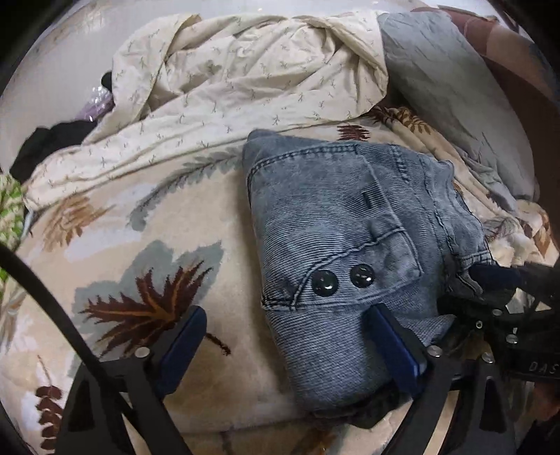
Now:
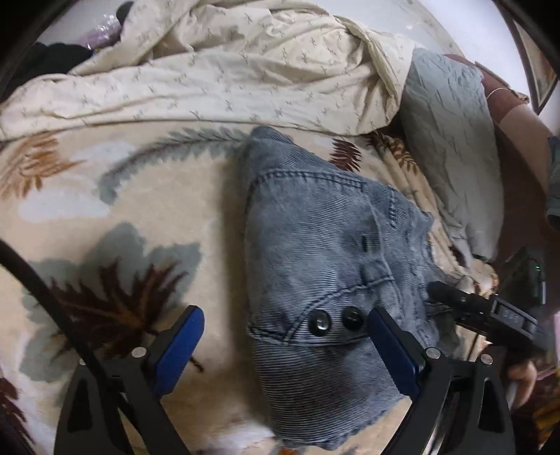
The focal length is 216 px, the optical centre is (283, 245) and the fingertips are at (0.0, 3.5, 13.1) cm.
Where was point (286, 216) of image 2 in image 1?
[278, 192]
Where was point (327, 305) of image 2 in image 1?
[331, 265]
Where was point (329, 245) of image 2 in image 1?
[329, 209]
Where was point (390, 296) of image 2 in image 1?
[401, 246]
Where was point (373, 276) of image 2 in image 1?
[381, 230]
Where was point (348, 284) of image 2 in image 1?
[356, 243]
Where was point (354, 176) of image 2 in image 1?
[344, 142]
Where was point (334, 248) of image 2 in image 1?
[336, 211]
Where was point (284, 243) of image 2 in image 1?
[279, 215]
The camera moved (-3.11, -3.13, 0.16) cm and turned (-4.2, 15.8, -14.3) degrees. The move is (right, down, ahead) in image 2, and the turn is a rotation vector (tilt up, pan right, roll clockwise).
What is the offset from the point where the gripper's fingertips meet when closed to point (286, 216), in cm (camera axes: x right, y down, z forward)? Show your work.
Match in image 1: (278, 192)
Lens distortion: small
Without the rotation = (278, 192) rotated by (4.2, -15.8, 14.3) degrees = (233, 165)
Disparity in x = 233 - 286 = -53 px
Pixels from centre = 233 - 283 = -50 px
Depth = (focal length * move right - pixels from centre * move ahead) / disparity = (216 * (-3.11) - (-50) * 0.16) / (-53) = (-671.76 - (-8)) / (-53) = -663.76 / (-53) = 12.5 cm
Right of the camera = (x - centre x) * depth / focal length = (286 - 283) * 12.5 / 216 = 0.2 cm
Down from the camera = (y - centre y) * depth / focal length = (216 - 245) * 12.5 / 216 = -1.7 cm
Offset = (right, down, depth) - fingertips = (0.2, -1.7, 12.5) - (0.0, 3.5, 13.1) = (0.2, -5.2, -0.6) cm
Between the fingers? no
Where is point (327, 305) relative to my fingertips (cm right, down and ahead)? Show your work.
Match in image 1: (331, 265)
Lens distortion: small
Without the rotation = (331, 265) rotated by (4.2, -15.8, 14.3) degrees = (267, 253)
Disparity in x = 267 - 327 = -60 px
Pixels from centre = 267 - 283 = -16 px
Depth = (focal length * move right - pixels from centre * move ahead) / disparity = (216 * (-3.11) - (-16) * 0.16) / (-60) = (-671.76 - (-2.56)) / (-60) = -669.2 / (-60) = 11.2 cm
Right of the camera = (x - centre x) * depth / focal length = (327 - 283) * 11.2 / 216 = 2.3 cm
Down from the camera = (y - centre y) * depth / focal length = (305 - 245) * 11.2 / 216 = 3.1 cm
Offset = (right, down, depth) - fingertips = (2.3, 3.1, 11.2) - (0.0, 3.5, 13.1) = (2.3, -0.4, -1.9) cm
Between the fingers? maybe
